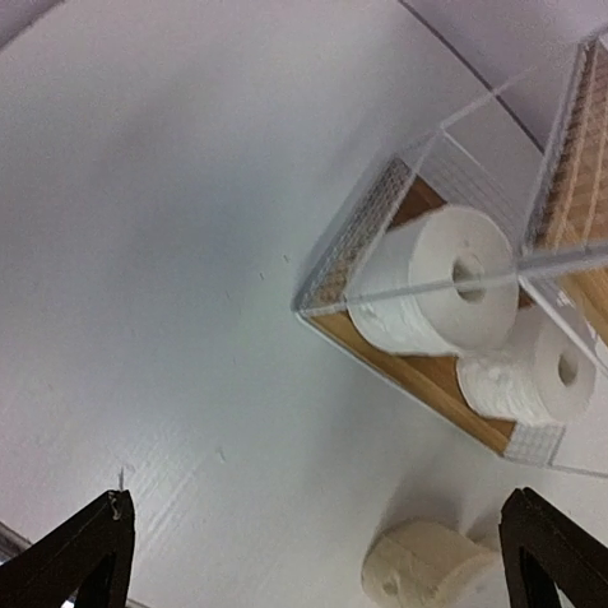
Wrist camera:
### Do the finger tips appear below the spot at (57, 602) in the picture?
no

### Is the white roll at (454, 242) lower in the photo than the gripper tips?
no

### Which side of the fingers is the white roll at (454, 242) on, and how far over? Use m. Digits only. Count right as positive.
0.099

